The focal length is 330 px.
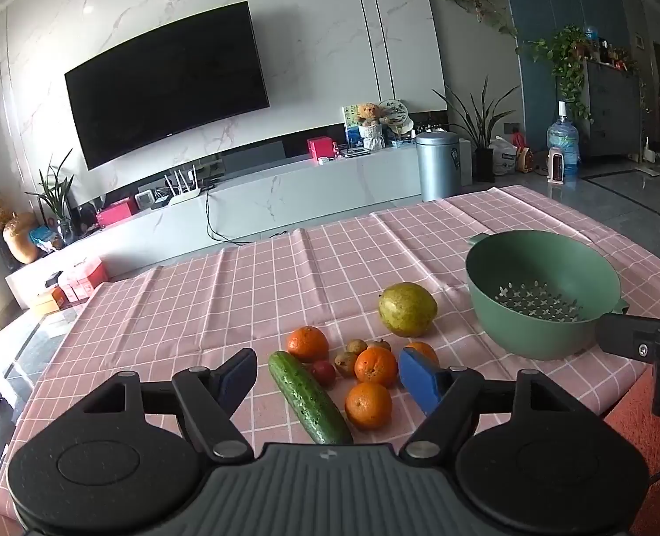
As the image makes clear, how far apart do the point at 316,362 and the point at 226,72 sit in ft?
5.95

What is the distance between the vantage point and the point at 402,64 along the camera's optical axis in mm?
1815

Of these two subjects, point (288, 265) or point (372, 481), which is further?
point (288, 265)

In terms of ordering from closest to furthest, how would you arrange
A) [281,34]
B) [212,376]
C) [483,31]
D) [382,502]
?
[382,502] < [212,376] < [281,34] < [483,31]

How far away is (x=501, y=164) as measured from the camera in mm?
2066

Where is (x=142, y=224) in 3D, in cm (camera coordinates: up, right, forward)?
(26.3, -110.1, 169.2)

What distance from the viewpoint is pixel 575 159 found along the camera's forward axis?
191.7 centimetres

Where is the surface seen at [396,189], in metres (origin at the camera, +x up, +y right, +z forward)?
(0.478, 0.403, 1.932)

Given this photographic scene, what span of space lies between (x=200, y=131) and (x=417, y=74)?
1446 mm

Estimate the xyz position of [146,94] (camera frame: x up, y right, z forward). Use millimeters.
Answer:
(1021, -1064, 1495)

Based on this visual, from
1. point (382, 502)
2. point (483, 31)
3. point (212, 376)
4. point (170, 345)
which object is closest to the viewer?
point (382, 502)

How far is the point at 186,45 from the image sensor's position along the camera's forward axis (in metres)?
1.42

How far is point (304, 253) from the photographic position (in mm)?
621

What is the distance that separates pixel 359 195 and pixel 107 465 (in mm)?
1936

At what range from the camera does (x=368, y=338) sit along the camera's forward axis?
0.40m

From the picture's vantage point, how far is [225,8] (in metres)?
1.36

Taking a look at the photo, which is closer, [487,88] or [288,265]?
[288,265]

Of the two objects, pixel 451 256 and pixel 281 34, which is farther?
pixel 281 34

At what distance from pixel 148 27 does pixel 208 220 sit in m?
1.33

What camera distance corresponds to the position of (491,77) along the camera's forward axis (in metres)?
1.94

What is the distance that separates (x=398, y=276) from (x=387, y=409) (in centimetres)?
26.5

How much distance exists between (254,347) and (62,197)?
2.15 meters

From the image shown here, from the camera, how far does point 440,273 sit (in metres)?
0.48
